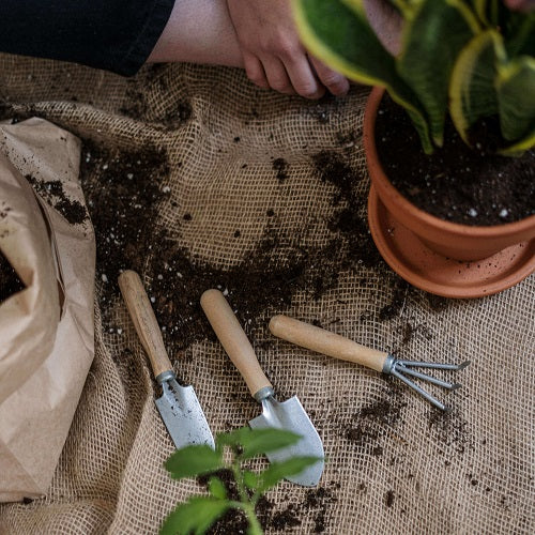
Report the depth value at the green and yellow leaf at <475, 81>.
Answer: 75.1 cm from the camera.
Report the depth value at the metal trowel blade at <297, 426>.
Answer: 96.4 cm from the camera.
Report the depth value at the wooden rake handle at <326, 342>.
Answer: 96.4 cm from the camera.
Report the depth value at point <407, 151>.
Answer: 85.5 cm from the camera.
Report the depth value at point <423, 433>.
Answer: 95.7 cm from the camera.
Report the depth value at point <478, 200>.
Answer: 84.0 cm from the camera.
